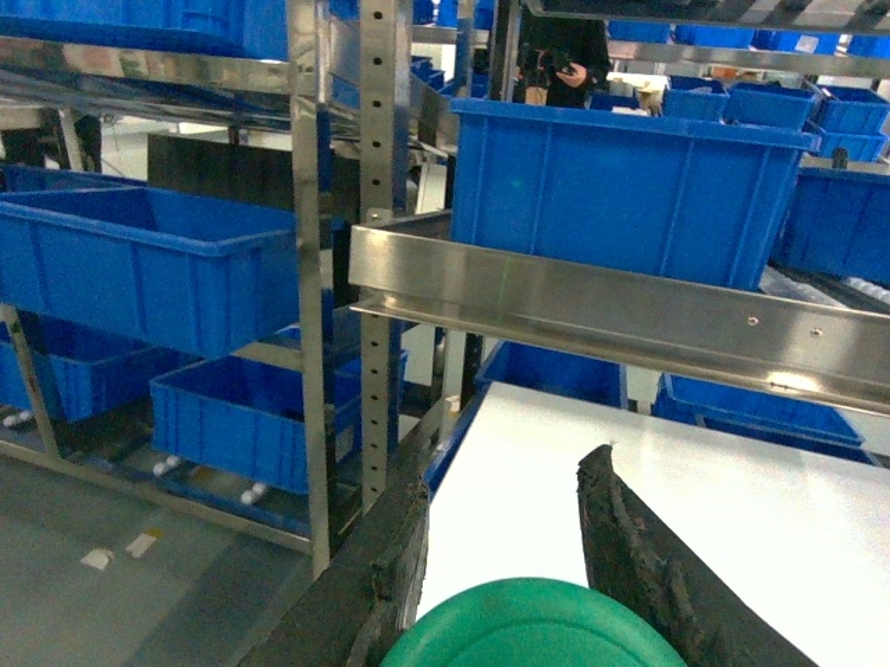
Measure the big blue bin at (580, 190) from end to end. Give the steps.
Actual size ~ 32.2 cm
Endpoints: (457, 178), (784, 211)
Apparent size = sqrt((784 - 457)**2 + (211 - 178)**2) = 329 px
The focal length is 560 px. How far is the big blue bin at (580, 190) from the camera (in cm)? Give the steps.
Depth = focal length * actual size / apparent size = 560 * 32.2 / 329 = 54.8 cm
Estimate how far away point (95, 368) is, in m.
1.246
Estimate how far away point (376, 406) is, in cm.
90.3
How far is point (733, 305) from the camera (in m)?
0.546
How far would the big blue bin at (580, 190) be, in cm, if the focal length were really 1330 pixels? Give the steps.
Depth = focal length * actual size / apparent size = 1330 * 32.2 / 329 = 130.2 cm
